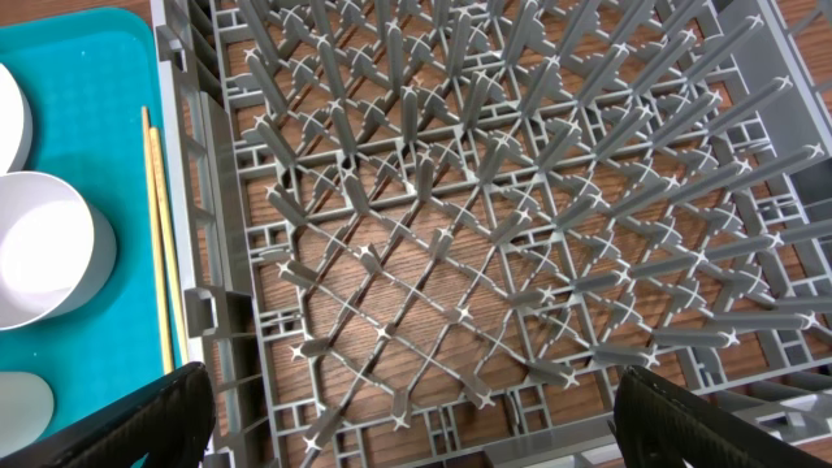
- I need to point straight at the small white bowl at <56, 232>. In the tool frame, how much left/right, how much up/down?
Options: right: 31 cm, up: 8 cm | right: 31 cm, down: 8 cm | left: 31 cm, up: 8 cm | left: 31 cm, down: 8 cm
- left: 31 cm, down: 8 cm
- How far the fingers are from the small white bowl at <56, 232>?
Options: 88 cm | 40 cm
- 40 cm
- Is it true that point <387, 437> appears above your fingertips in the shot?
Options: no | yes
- no
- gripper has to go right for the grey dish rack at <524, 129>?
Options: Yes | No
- Yes
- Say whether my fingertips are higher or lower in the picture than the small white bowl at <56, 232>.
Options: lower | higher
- lower
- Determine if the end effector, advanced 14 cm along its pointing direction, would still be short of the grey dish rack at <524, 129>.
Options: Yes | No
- Yes
